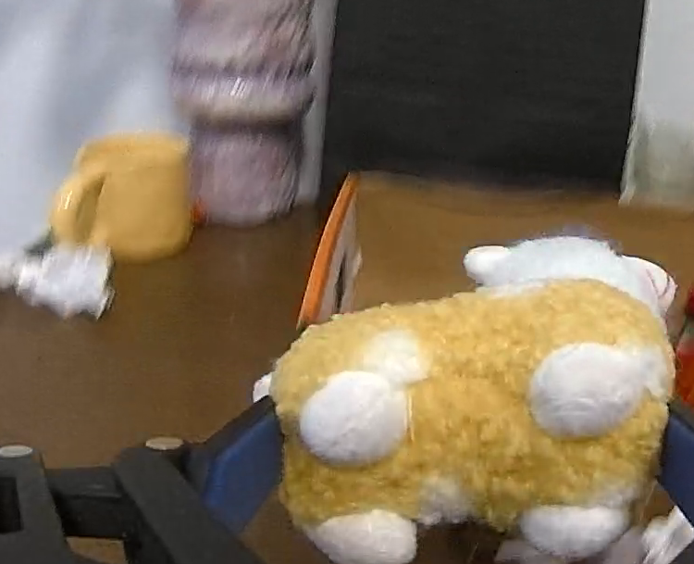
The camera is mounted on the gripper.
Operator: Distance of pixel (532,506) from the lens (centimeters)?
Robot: 13.3 cm.
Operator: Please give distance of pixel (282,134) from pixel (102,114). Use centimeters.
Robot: 24.8 cm.
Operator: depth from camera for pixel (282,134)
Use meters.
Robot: 0.606 m.
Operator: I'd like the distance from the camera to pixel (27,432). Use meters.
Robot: 0.318 m.
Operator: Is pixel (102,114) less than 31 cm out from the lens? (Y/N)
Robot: N.
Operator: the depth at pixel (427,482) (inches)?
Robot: 5.4 in.
